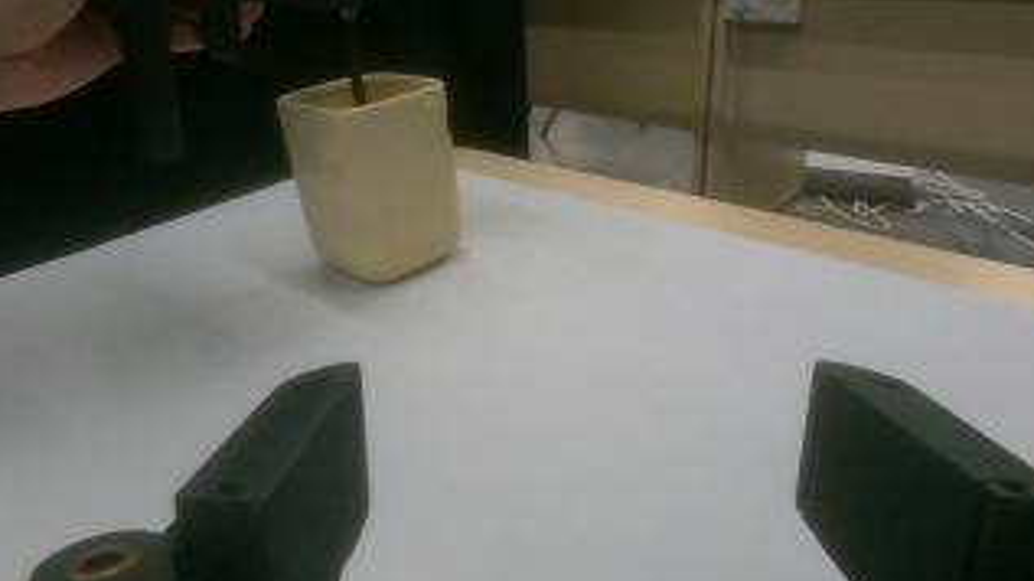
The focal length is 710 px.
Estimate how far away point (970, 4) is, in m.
1.243
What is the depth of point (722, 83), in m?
1.602
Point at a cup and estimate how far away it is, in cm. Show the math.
Pixel: (370, 151)
Opposite edges: (362, 105), (403, 276)
Size in pixels = √((403 - 362)² + (276 - 105)²) = 176 px
True size ≈ 10.1 cm
Depth = focal length × true size / size in pixels = 710 × 10.1 / 176 = 40.7 cm
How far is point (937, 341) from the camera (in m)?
0.346
